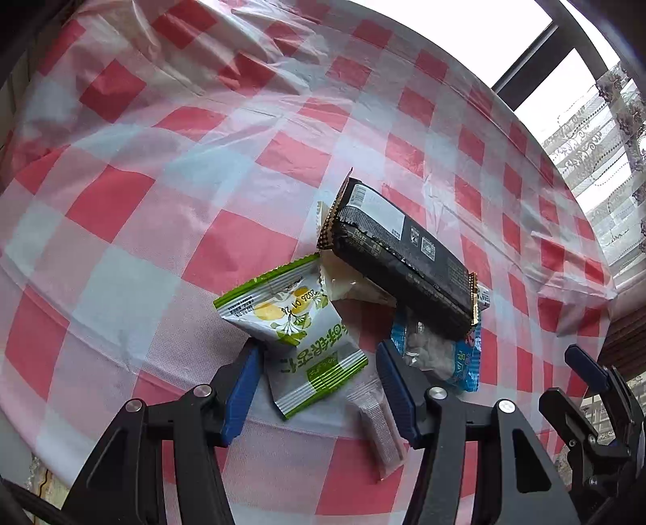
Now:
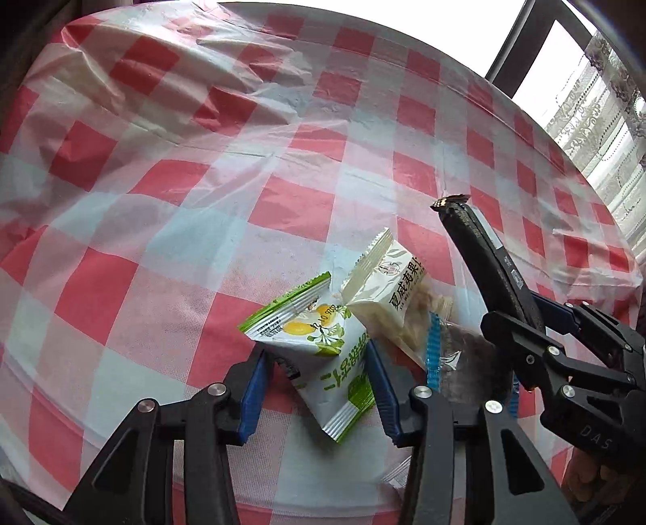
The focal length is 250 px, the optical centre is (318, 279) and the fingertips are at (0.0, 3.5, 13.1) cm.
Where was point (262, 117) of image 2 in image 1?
[277, 85]
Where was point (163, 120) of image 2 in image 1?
[190, 73]
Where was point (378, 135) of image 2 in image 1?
[377, 117]
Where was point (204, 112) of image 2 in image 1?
[227, 72]
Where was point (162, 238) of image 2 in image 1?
[179, 163]
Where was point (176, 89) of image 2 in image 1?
[206, 48]
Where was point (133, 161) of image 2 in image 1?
[157, 104]
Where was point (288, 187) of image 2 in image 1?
[292, 142]
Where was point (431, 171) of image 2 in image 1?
[420, 155]
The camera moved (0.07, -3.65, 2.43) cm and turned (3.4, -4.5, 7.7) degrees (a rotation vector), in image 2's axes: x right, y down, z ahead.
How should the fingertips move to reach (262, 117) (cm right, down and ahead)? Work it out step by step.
Match in image 1: (277, 85)
Lens distortion: too large to triangulate
Depth: about 22.9 cm
Right of the camera: about -6.2 cm
Down from the camera: about -18.0 cm
Offset = (right, down, depth) - fingertips = (-6.2, -18.0, 22.9) - (0.0, 3.5, 13.1) = (-6.2, -21.5, 9.8) cm
Between the fingers? no
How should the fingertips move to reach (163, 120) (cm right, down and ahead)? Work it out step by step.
Match in image 1: (190, 73)
Lens distortion: too large to triangulate
Depth: about 17.3 cm
Right of the camera: about -15.4 cm
Down from the camera: about -15.7 cm
Offset = (right, down, depth) - fingertips = (-15.4, -15.7, 17.3) - (0.0, 3.5, 13.1) = (-15.4, -19.2, 4.2) cm
Between the fingers? no
